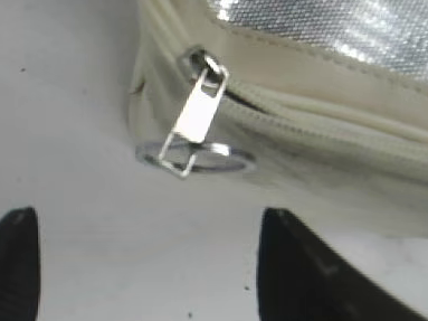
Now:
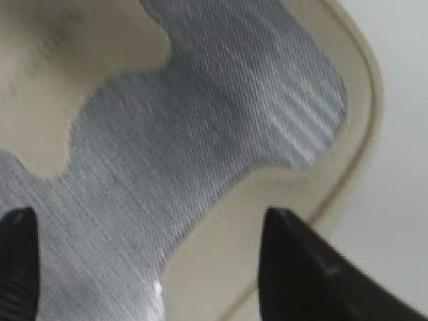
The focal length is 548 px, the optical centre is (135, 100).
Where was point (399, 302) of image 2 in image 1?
on the gripper
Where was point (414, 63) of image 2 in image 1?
out of view
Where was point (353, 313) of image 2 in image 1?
on the gripper
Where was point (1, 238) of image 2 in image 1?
on the gripper
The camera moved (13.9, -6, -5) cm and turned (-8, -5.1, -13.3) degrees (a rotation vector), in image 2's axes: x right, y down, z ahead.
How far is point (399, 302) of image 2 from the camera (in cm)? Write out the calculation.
Same point in image 1: it moves with the camera, so can't triangulate
Depth by eye ≈ 8.2 cm
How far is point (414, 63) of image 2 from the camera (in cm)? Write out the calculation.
Same point in image 1: out of view, so can't triangulate
Depth by eye ≈ 34.8 cm
